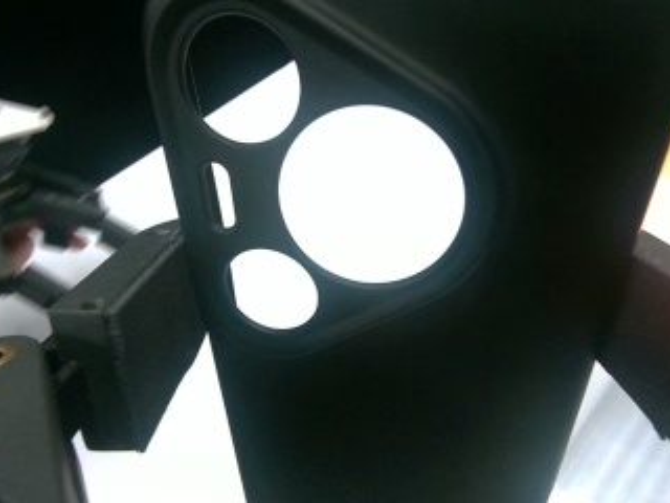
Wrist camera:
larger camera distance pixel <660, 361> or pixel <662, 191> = pixel <662, 191>
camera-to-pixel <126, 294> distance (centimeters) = 7
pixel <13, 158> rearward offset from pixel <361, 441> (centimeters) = 22
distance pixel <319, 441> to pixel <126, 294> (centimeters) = 5
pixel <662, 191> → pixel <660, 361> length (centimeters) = 35
